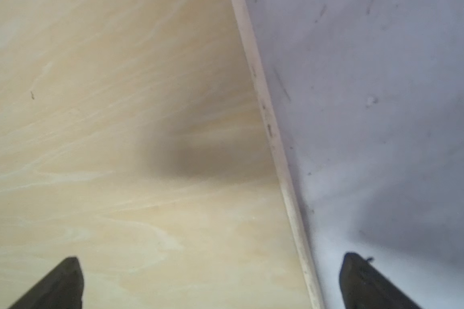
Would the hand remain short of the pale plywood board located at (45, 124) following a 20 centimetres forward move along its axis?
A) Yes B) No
B) No
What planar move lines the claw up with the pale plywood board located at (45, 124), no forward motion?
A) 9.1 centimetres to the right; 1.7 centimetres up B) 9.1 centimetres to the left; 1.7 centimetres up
B) 9.1 centimetres to the left; 1.7 centimetres up
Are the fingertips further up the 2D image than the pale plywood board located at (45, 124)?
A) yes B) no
B) no
